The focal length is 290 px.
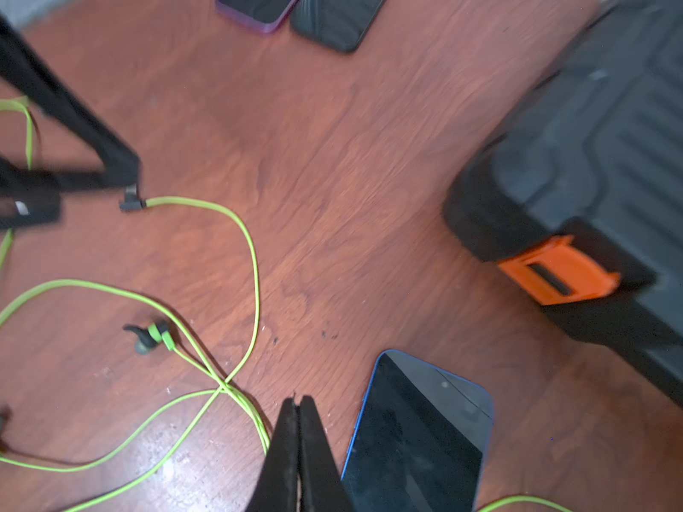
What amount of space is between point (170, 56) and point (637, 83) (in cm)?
33.0

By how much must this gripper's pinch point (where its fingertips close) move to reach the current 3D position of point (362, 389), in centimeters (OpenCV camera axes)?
(2.6, 3.3, 10.0)

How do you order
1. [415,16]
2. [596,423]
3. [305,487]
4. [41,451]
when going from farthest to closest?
[415,16]
[596,423]
[41,451]
[305,487]

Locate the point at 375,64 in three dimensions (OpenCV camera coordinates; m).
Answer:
(0.028, -0.159, 0.261)

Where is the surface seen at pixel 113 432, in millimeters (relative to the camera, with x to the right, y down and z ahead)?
(-146, 106, 166)

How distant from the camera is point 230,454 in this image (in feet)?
0.572

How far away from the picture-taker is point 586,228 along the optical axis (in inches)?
6.32

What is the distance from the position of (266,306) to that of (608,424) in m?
0.233

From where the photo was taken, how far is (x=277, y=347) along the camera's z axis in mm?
193

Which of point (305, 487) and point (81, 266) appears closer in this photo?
point (305, 487)

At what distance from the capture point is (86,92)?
21.9cm

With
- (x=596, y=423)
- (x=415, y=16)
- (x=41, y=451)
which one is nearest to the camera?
(x=41, y=451)

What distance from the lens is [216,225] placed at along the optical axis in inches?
8.13

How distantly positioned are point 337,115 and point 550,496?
0.927 ft

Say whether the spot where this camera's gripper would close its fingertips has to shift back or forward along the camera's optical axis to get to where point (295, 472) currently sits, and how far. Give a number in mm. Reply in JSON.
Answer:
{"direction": "back", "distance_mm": 29}

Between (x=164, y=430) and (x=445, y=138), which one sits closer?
(x=164, y=430)

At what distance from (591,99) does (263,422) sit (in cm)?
25.9

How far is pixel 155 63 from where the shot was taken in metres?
0.234

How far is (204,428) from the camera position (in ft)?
0.575

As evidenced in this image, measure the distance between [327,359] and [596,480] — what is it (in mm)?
177

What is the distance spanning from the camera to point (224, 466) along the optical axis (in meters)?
0.172

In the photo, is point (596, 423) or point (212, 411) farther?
point (596, 423)

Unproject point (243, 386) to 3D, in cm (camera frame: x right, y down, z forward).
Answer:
(-6.6, 8.1, 18.4)

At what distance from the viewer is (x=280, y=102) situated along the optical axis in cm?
23.9

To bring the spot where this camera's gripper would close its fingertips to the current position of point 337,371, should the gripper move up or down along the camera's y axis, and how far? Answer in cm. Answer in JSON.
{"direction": "down", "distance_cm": 2.3}

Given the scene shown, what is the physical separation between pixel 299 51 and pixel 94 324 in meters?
0.265

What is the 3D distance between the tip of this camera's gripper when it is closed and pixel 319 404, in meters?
0.102
